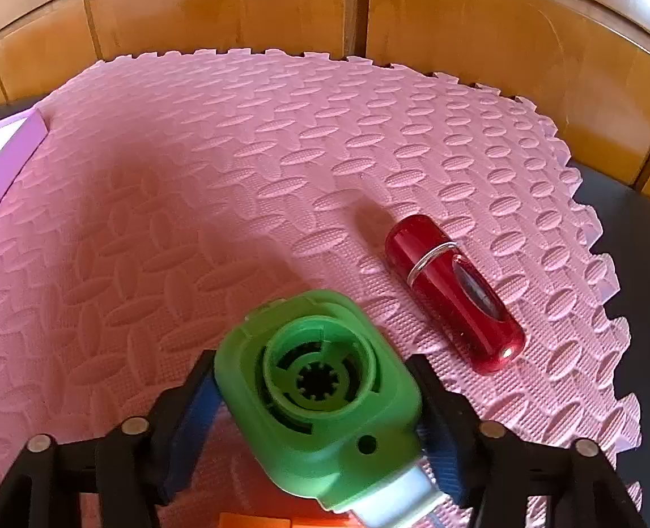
Q: Where along the depth axis is the green plastic housing near (322, 409), counting from the camera?
A: around 3.3 inches
Q: Depth check: which is nearer the camera, the red capsule-shaped case near (455, 293) or point (339, 491)?
A: point (339, 491)
Q: From where this photo was taken, how far away is point (393, 122)?
A: around 9.2 inches
Q: Depth to the pink foam mat near (265, 154), please.
A: around 8.0 inches
Q: How much farther than point (261, 383) is point (43, 114) from the camera?
A: around 6.9 inches
Q: As seen in the photo, which lies farther from the camera: point (494, 429) or point (102, 374)?
A: point (102, 374)
Q: What distance is point (557, 16) from the camera at?
A: around 8.5 inches
Q: Using depth, how far is point (393, 122) from the green plastic housing near (322, 409)?
A: around 8.3 inches
